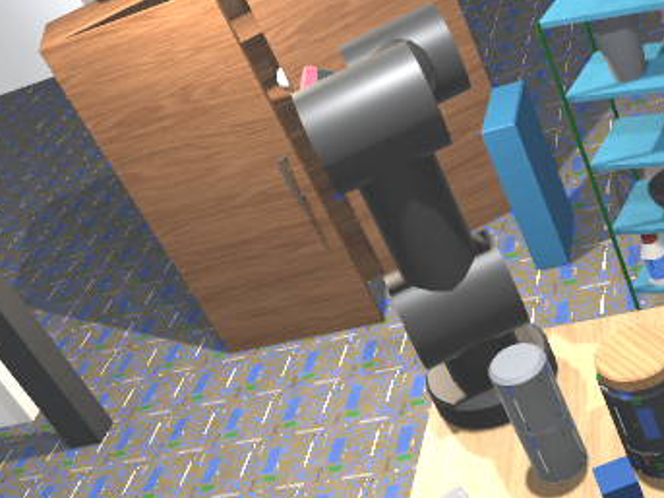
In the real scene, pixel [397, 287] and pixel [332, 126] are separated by 18.7 cm, point to point.
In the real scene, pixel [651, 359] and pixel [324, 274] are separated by 165.4 cm, point to point.
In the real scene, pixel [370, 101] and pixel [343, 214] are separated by 176.0 cm, point to point.
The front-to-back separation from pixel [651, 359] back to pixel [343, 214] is 182.8 cm.
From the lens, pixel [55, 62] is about 228.0 cm away.
